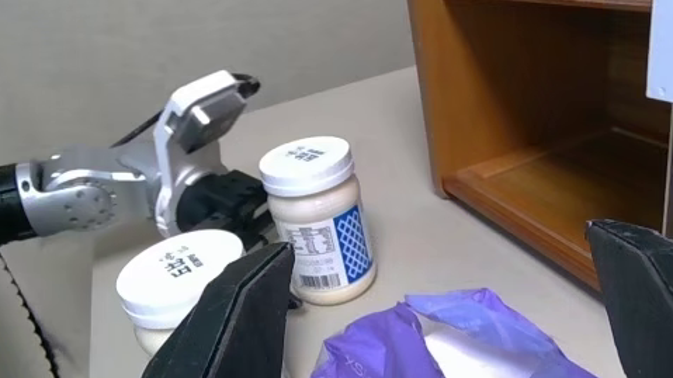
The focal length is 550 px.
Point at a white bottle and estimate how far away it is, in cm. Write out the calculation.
Position in the image: (311, 183)
Edge pixels: (299, 139), (340, 303)
Size in pixels = √((340 − 299)² + (303 − 139)²) = 169 px
Physical size ≈ 9.8 cm
Depth = focal length × physical size ÷ size in pixels = 550 × 9.8 ÷ 169 = 31.9 cm
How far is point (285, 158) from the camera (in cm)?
31.3
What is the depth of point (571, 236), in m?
0.30
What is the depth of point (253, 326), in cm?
8.5
